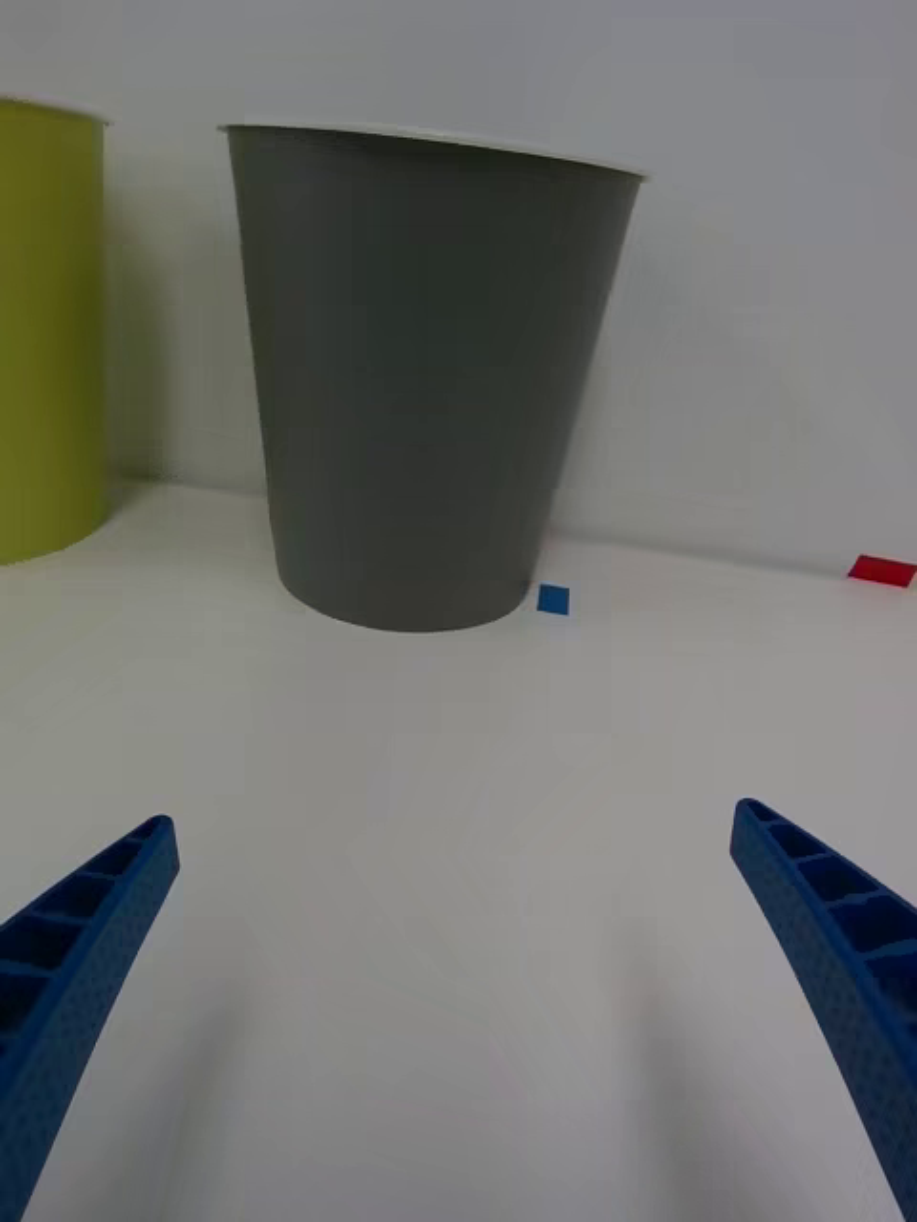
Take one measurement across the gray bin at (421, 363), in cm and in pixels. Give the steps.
True size ≈ 22.4 cm
Edge pixels: (366, 624), (435, 142)
Size in the image = √((435 - 366)² + (624 - 142)²) = 487 px
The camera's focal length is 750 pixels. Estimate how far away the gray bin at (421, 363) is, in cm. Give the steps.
Depth = focal length · true size / size in the image = 750 · 22.4 / 487 = 34.5 cm
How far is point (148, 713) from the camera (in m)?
0.320
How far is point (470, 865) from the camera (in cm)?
26.6
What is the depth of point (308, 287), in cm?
31.2
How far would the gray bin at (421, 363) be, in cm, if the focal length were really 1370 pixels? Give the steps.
Depth = focal length · true size / size in the image = 1370 · 22.4 / 487 = 63.0 cm
